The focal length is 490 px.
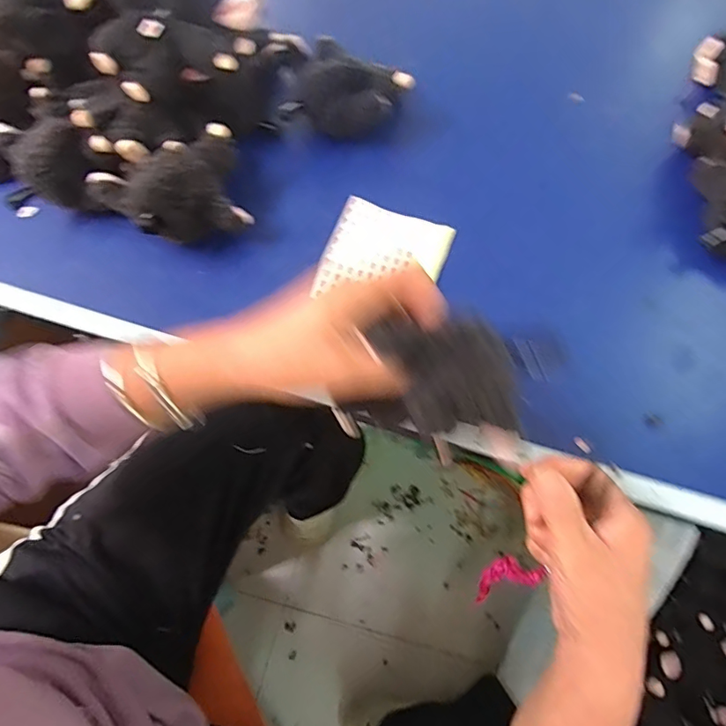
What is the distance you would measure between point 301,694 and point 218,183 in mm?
750

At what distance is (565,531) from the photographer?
29.8 centimetres

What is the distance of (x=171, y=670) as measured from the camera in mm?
451

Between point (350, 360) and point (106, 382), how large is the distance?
0.504 ft

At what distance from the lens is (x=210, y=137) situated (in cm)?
45.2

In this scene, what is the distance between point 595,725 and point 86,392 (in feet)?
1.189

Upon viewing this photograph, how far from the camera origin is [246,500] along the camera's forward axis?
46.4cm

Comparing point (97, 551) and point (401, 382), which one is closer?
point (401, 382)

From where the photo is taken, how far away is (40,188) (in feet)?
1.466

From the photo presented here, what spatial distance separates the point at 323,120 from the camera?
492 millimetres

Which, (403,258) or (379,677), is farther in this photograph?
(379,677)

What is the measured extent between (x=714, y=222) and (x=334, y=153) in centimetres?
35.8

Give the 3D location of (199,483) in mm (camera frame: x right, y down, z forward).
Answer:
(-149, 110, 443)

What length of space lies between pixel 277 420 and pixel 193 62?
0.337 meters

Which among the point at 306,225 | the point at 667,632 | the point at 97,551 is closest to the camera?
the point at 97,551

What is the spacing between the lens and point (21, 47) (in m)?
0.455

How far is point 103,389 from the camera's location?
30.4 cm

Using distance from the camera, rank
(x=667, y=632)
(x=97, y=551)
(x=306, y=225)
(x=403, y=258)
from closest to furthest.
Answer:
(x=403, y=258)
(x=97, y=551)
(x=306, y=225)
(x=667, y=632)

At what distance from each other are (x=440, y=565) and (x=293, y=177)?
67.0cm

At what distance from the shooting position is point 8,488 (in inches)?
12.73

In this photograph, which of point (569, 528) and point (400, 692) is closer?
point (569, 528)

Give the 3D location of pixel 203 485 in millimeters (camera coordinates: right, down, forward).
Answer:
(-146, 112, 445)

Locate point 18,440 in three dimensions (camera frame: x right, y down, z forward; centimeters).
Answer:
(-21.9, 5.0, 30.9)
